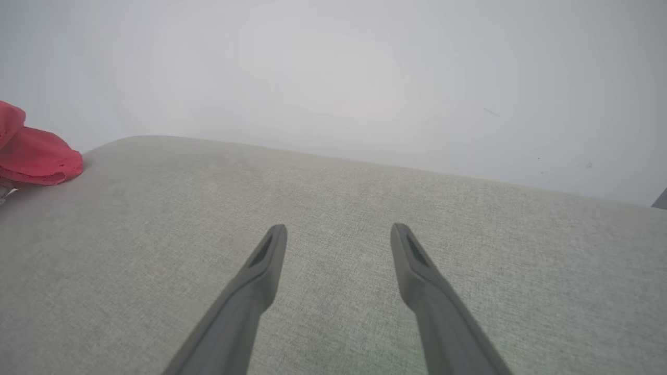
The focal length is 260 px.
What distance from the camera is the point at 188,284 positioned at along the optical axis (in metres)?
0.197

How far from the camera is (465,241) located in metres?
0.200

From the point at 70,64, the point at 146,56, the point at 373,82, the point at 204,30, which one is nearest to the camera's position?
the point at 373,82

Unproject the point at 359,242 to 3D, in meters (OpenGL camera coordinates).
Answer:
(0.022, -0.047, -0.209)

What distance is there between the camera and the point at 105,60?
2.175 feet

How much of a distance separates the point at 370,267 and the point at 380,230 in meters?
0.038

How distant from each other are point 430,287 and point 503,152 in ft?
1.323

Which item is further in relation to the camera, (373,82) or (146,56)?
(146,56)

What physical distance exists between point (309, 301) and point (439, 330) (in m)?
0.127

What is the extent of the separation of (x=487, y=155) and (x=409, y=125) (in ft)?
0.429

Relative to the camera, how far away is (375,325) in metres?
0.157

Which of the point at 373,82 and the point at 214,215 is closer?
the point at 214,215

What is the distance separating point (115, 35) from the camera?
59.0cm

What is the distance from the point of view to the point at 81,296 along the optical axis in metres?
0.201

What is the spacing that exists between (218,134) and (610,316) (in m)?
0.704

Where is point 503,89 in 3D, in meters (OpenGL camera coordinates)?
(0.232, 0.131, -0.344)

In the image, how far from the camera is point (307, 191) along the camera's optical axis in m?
0.274

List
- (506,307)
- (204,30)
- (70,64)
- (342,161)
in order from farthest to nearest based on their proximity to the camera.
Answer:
(70,64) → (204,30) → (342,161) → (506,307)

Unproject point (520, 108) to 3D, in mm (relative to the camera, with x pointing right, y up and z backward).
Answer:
(259, 106, -349)

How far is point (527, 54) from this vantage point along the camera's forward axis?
0.312 metres

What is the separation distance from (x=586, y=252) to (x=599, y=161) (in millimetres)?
260

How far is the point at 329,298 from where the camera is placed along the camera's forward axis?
17.5 centimetres
